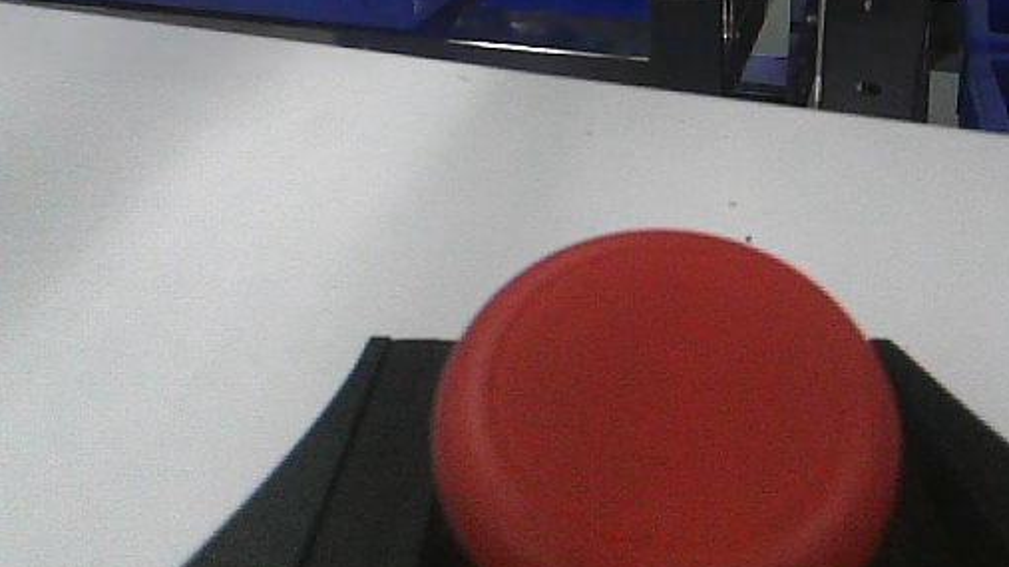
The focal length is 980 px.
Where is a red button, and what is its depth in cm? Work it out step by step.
Position in the image: (667, 428)
Edges: (434, 440), (898, 440)
Size in pixels = 898 − 434 = 464 px
Actual size ≈ 3.8 cm
Distance = focal length × actual size ÷ size in pixels = 980 × 3.8 ÷ 464 = 8.0 cm
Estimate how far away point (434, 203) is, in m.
0.315
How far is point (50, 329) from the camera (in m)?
0.281
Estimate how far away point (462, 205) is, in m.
0.313
